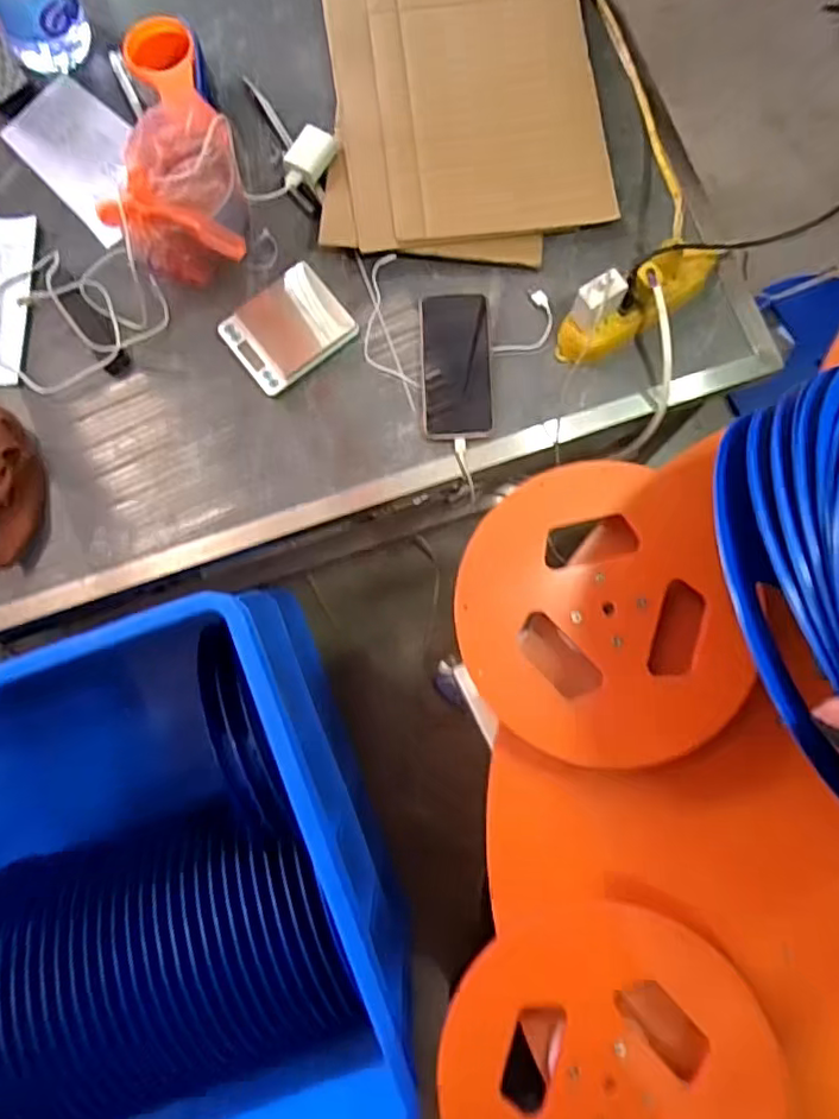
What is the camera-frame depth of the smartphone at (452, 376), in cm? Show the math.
Opposite edges: (454, 294), (458, 439)
Actual size across the view ≈ 15.8 cm
Size in the image = sqrt((458 - 454)^2 + (439 - 294)^2) = 145 px
Focal length ≈ 700 px
Distance = focal length * actual size / size in the image = 700 * 15.8 / 145 = 76.3 cm
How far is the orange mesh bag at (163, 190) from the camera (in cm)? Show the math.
Opposite edges: (192, 95), (192, 285)
Actual size across the view ≈ 20.4 cm
Size in the image = 285 - 95 = 190 px
Distance = focal length * actual size / size in the image = 700 * 20.4 / 190 = 75.2 cm
